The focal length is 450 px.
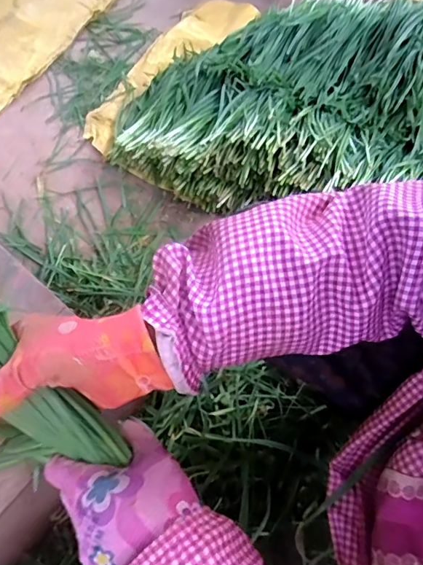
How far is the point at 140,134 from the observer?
87.3cm

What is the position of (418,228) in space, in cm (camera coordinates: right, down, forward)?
(13.6, -3.5, 28.4)

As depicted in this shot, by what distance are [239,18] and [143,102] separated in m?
0.392

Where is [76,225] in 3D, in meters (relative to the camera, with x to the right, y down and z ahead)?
(-0.260, -0.111, 0.898)

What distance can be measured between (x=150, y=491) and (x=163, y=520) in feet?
0.066

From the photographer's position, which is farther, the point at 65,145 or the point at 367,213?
the point at 65,145

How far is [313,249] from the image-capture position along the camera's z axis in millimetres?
311

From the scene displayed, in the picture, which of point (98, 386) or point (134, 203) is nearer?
point (98, 386)

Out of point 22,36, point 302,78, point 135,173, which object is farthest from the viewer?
point 22,36

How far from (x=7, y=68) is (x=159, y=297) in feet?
3.461

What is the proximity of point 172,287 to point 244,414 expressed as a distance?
393mm

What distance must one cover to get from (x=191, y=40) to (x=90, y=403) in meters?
1.009

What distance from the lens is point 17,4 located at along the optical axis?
121.4cm

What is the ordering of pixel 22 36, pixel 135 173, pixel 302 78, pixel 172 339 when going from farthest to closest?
pixel 22 36
pixel 135 173
pixel 302 78
pixel 172 339

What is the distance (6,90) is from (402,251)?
1.078 metres

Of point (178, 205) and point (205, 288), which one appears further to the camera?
point (178, 205)

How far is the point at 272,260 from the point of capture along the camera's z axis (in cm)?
30.7

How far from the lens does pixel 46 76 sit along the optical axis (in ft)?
3.600

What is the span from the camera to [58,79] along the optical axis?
109.0cm

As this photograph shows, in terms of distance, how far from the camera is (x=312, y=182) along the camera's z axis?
72.3 cm

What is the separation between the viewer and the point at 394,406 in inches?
14.51

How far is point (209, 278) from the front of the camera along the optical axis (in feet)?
1.047

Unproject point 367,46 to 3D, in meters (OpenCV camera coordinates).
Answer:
(0.313, -0.471, 0.873)
